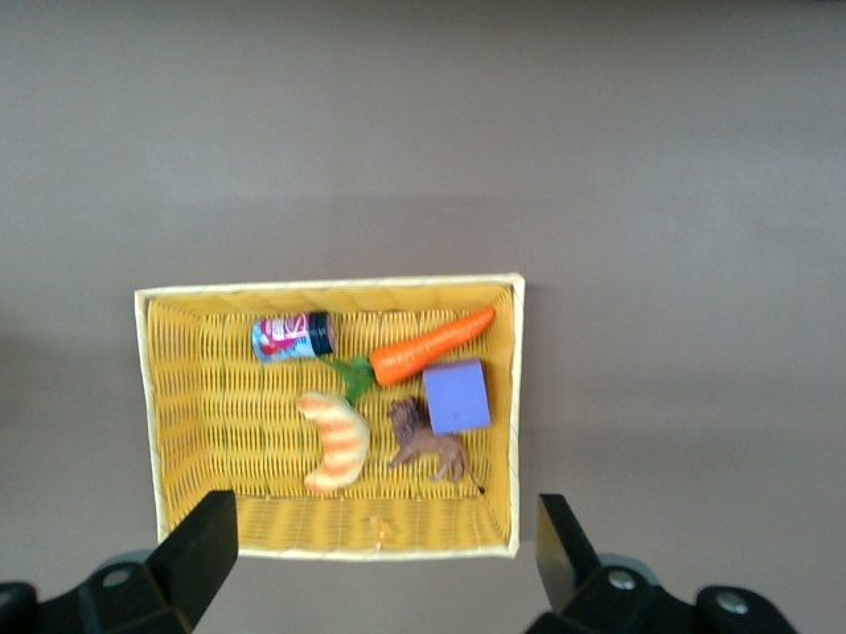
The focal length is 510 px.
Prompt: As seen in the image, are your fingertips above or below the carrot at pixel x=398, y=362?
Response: Below.

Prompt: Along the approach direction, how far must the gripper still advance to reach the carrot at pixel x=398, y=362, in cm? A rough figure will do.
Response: Approximately 36 cm.

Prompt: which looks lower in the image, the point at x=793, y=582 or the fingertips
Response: The point at x=793, y=582.

